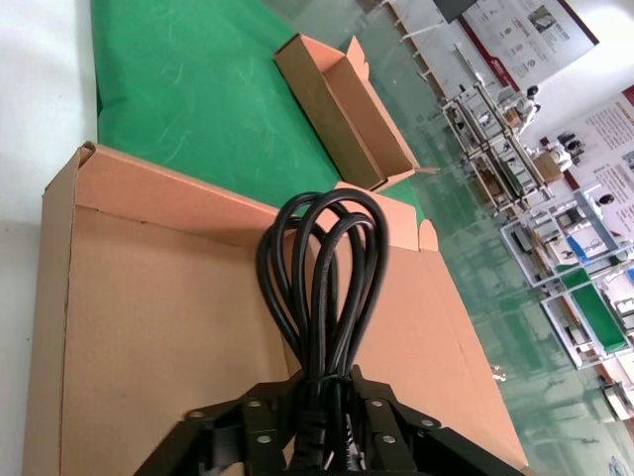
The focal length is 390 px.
Find which of point [477, 101] and point [58, 217] lies farther from the camera.
=> point [477, 101]
point [551, 181] further from lens than point [447, 42]
(yes/no)
=> no
Tell which is farther away: point [496, 189] or point [196, 37].
=> point [496, 189]
